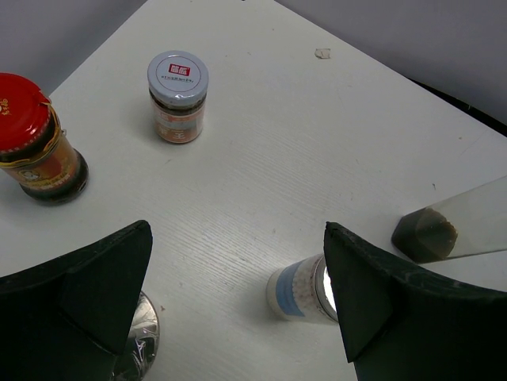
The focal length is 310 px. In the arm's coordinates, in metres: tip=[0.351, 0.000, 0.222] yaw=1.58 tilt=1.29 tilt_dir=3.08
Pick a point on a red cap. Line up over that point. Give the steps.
Red cap: at (24, 110)
Spot straight below the gripper: (195, 281)
Gap right in the image: about -0.145 m
Gap up in the image: about 0.099 m
Image right, in the arm's axes = (cos(yaw), sin(yaw)) = (cos(1.58), sin(1.58)) = (-0.009, 1.000)
Image up, in the arm's axes = (-sin(yaw), cos(yaw)) = (-1.000, -0.009)
Move = gap right * image right + gap up * image up = -0.145 * (-0.009, 1.000) + 0.099 * (-1.000, -0.009) = (-0.098, -0.146) m
Target = tip + move = (0.351, 0.000) + (-0.098, -0.146) = (0.253, -0.146) m
Length of the move = sqrt((-0.098)^2 + (-0.146)^2) = 0.176 m
Already lined up (within 0.02 m)? 0.176 >= 0.02, so no
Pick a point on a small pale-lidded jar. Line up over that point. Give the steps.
Small pale-lidded jar: at (177, 73)
Spot straight below the gripper: (195, 281)
Gap right in the image: about -0.042 m
Gap up in the image: about 0.189 m
Image right, in the arm's axes = (cos(yaw), sin(yaw)) = (cos(1.58), sin(1.58)) = (-0.009, 1.000)
Image up, in the arm's axes = (-sin(yaw), cos(yaw)) = (-1.000, -0.009)
Move = gap right * image right + gap up * image up = -0.042 * (-0.009, 1.000) + 0.189 * (-1.000, -0.009) = (-0.189, -0.044) m
Target = tip + move = (0.351, 0.000) + (-0.189, -0.044) = (0.162, -0.044) m
Length of the move = sqrt((-0.189)^2 + (-0.044)^2) = 0.194 m
Already lined up (within 0.02 m)? 0.194 >= 0.02, so no
